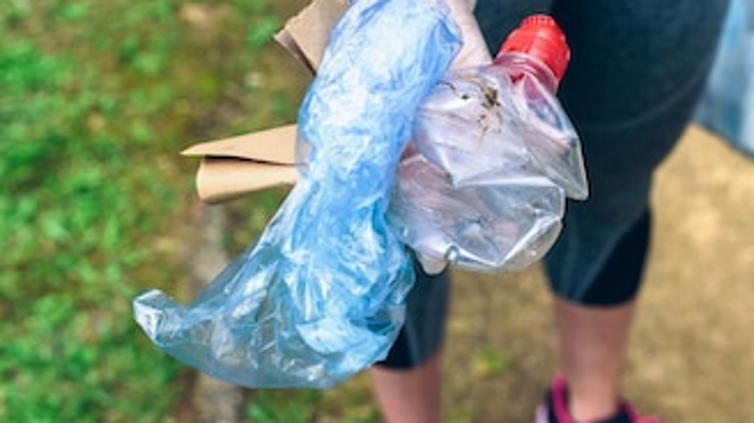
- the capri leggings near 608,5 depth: 147 centimetres
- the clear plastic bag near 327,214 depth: 109 centimetres
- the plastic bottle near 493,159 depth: 109 centimetres
